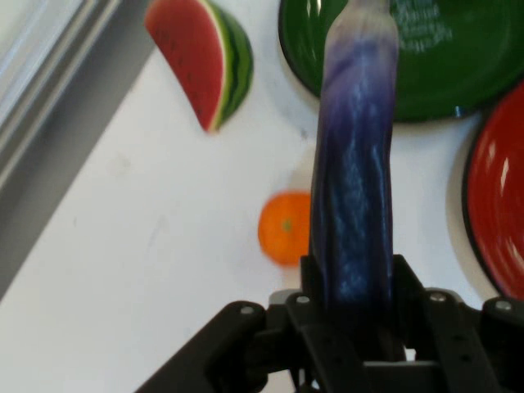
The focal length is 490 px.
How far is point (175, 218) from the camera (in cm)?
46.0
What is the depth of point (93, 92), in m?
0.657
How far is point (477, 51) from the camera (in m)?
0.419
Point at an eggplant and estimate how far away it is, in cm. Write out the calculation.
Position in the image: (354, 164)
Opposite edges: (314, 163), (389, 165)
Size in the image = sqrt((389 - 314)^2 + (165 - 163)^2) = 75 px
Actual size ≈ 2.5 cm
Distance = focal length * actual size / size in the image = 490 * 2.5 / 75 = 16.3 cm
